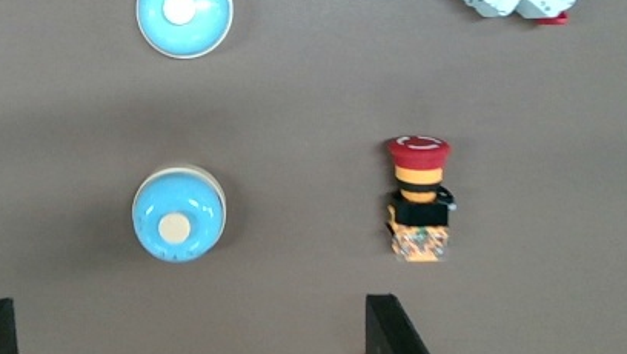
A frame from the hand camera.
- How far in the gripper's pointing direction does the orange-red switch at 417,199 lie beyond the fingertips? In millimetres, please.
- 212 mm.
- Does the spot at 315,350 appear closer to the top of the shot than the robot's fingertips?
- No.
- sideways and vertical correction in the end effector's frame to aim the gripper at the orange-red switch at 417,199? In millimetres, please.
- 133 mm right and 35 mm down.
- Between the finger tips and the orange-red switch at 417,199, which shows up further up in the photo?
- The orange-red switch at 417,199.
